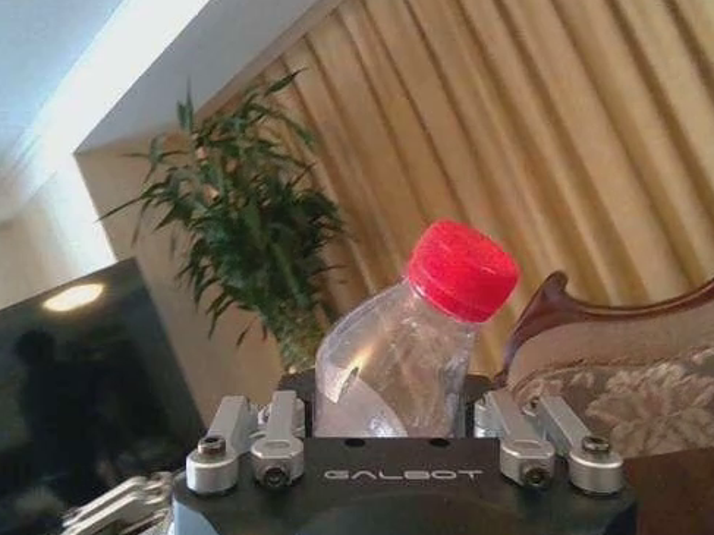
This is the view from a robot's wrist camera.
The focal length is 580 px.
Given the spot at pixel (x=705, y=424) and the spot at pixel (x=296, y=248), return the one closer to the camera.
The spot at pixel (x=705, y=424).
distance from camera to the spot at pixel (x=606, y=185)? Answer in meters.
Roughly 2.14 m.
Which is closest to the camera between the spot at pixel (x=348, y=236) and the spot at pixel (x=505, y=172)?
The spot at pixel (x=505, y=172).
